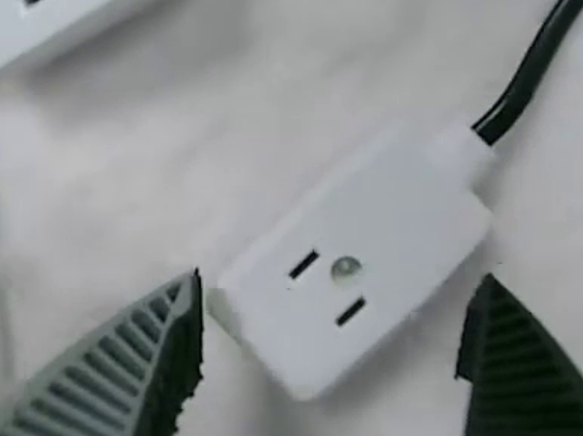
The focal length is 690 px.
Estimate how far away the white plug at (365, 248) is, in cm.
12.5
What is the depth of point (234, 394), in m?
0.15
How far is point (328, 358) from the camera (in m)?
0.12
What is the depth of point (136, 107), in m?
0.14
